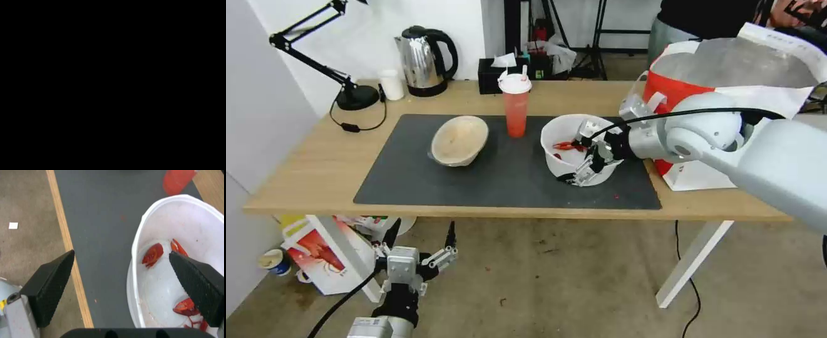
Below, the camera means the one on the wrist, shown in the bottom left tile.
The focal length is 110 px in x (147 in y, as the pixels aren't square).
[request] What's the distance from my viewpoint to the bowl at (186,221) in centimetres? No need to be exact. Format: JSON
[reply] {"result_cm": 23}
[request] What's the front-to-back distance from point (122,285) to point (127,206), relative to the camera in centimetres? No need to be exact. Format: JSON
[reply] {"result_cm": 5}
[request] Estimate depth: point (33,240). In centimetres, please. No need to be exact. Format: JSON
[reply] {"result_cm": 97}
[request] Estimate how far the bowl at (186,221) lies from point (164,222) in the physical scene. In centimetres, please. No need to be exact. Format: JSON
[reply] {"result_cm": 5}
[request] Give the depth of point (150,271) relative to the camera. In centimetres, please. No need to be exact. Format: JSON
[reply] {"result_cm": 25}
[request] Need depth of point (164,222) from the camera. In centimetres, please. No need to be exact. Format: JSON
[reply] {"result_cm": 23}
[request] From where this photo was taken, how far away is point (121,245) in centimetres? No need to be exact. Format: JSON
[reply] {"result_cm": 26}
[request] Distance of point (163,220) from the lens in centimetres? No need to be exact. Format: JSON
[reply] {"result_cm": 23}
